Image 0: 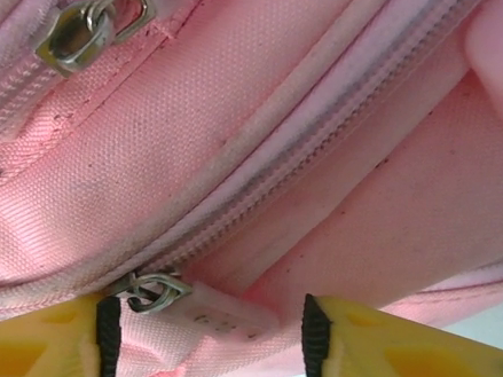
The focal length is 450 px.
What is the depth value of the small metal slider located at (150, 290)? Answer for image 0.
The camera is 9.1 centimeters from the small metal slider located at (150, 290).
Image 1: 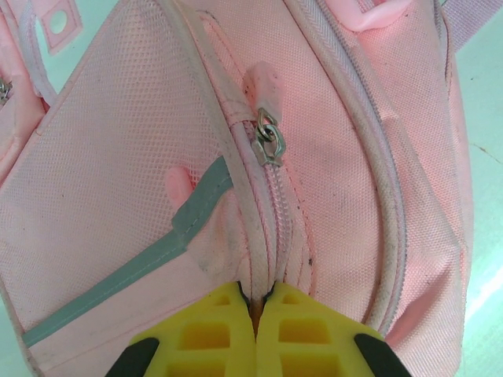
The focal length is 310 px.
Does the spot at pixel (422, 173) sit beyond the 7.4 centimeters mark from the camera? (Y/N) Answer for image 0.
Y
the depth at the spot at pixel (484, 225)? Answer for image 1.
Depth: 18.2 centimeters.
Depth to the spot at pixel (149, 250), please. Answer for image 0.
It's about 8.8 centimeters away.
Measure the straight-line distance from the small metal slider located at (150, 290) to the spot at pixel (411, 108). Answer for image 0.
About 6.4 centimeters apart.
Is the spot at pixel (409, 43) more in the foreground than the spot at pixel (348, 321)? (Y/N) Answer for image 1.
N
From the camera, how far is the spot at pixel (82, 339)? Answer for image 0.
I'd say 7.5 centimeters.
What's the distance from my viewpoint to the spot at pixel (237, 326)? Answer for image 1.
The depth is 6.8 centimeters.
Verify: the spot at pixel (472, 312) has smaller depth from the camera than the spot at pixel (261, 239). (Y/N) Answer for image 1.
N
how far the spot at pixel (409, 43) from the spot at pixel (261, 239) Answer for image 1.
~13.0 centimeters
